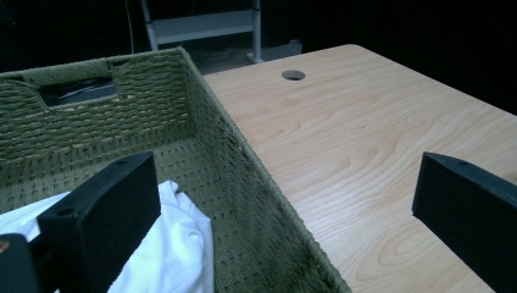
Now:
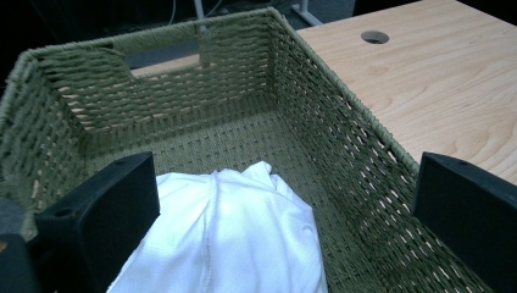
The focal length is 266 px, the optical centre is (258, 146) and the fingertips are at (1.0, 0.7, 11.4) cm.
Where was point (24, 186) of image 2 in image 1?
out of view
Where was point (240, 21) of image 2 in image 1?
[152, 58]
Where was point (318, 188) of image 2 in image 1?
[222, 203]
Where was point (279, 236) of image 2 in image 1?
[162, 240]
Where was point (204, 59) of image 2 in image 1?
[120, 91]
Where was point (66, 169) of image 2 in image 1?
out of view
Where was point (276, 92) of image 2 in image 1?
[193, 121]
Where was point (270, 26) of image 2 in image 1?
[179, 62]
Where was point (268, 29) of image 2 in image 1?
[180, 66]
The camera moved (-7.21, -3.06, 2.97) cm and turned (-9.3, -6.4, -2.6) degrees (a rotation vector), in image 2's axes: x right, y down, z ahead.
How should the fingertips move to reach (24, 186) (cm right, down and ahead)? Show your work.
Same point in image 1: out of view, so can't triangulate
Depth ≈ 20.0 cm
Right of the camera ≈ -17.8 cm
Down from the camera ≈ 3.0 cm
Offset = (right, down, depth) − fingertips = (-17.8, 3.0, 20.0) − (1.0, 0.7, 11.4) = (-18.8, 2.3, 8.6) cm
Between the fingers? no
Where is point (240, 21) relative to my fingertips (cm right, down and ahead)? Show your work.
Same point in image 1: (152, 58)
Lens distortion: small
With the camera's turn undone = (152, 58) rotated by (9.3, 6.4, 2.6) degrees = (184, 7)
Disparity in x = 184 − 240 = -56 px
Pixels from centre = 184 − 258 = -74 px
Depth = (focal length × move right − pixels from centre × move ahead) ÷ disparity = (266 × (-7.21) − (-74) × 2.97) ÷ (-56) = (-1917.86 − (-219.78)) ÷ (-56) = -1698.08 ÷ (-56) = 30.3 cm
Right of the camera = (x − centre x) × depth ÷ focal length = (240 − 258) × 30.3 ÷ 266 = -2.1 cm
Down from the camera = (y − centre y) × depth ÷ focal length = (21 − 146) × 30.3 ÷ 266 = -14.2 cm
Offset = (right, down, depth) − fingertips = (-2.1, -14.2, 30.3) − (1.0, 0.7, 11.4) = (-3.1, -14.9, 18.9) cm
Between the fingers? no
